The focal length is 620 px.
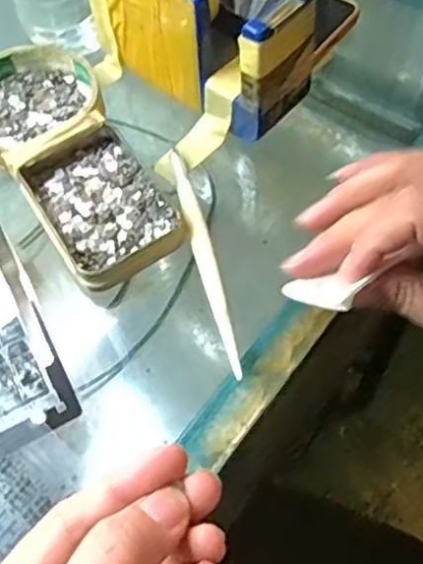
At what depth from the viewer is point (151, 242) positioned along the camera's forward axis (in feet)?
1.03

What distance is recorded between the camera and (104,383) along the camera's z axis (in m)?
0.46

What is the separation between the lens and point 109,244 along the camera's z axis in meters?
0.32

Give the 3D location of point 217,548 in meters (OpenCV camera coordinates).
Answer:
(0.002, 0.079, 0.191)

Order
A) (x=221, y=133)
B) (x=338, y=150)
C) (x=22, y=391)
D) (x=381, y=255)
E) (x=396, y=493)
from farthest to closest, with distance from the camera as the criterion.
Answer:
1. (x=396, y=493)
2. (x=338, y=150)
3. (x=221, y=133)
4. (x=22, y=391)
5. (x=381, y=255)

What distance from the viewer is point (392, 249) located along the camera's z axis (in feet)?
0.79

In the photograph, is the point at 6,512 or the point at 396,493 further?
the point at 396,493

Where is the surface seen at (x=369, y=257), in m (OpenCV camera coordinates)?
(0.062, -0.010, 0.246)

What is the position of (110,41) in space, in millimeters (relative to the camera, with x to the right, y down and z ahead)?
(-62, -148, 374)

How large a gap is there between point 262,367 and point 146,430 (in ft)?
0.63

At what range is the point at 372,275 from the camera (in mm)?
249

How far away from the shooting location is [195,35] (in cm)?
31.5

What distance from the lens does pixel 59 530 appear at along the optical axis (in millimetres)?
200

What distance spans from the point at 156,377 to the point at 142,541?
295 mm

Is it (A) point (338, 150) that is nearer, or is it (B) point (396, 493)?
(A) point (338, 150)

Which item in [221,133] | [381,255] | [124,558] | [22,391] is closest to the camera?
[124,558]

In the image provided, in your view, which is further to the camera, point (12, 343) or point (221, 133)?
point (221, 133)

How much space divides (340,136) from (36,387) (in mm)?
395

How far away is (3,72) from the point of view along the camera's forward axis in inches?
14.95

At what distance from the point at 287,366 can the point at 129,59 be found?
0.691ft

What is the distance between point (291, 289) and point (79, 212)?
12.5 centimetres

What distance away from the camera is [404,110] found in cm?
57.1

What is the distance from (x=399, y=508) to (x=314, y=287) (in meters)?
0.84
